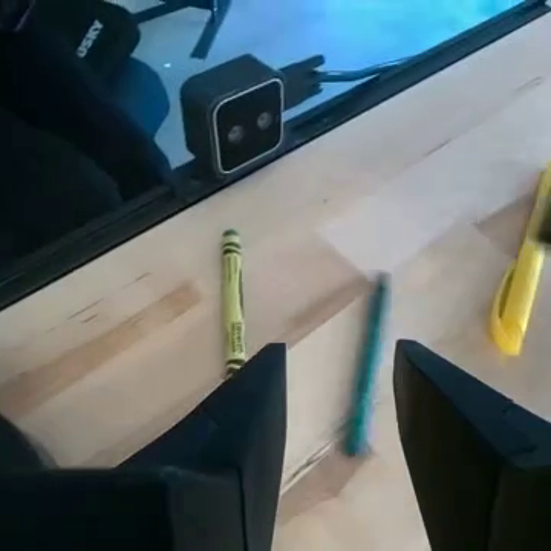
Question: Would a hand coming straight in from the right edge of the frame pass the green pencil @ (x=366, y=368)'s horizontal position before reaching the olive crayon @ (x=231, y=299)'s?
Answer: Yes.

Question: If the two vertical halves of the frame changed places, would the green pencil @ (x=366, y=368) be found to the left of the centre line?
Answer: Yes.

